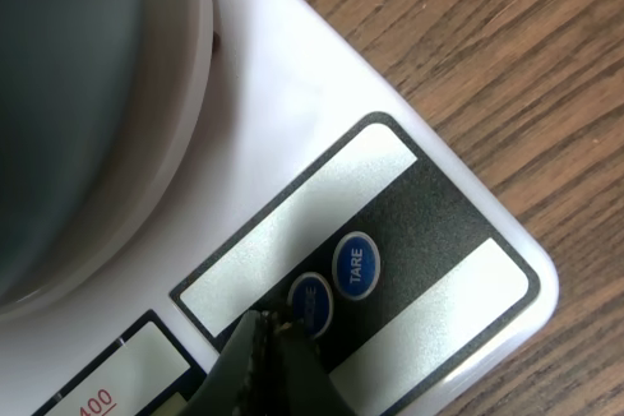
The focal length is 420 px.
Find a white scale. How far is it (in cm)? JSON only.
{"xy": [294, 91], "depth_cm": 9.9}
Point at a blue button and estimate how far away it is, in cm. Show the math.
Pixel: (356, 258)
Endpoints: (356, 232), (356, 299)
Apparent span = 299 - 232 = 67 px
Real span: about 1.5 cm
Depth = focal length * real span / apparent span = 420 * 1.5 / 67 = 9.4 cm
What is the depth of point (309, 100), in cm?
9.9
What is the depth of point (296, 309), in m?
0.098
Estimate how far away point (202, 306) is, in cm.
10.0
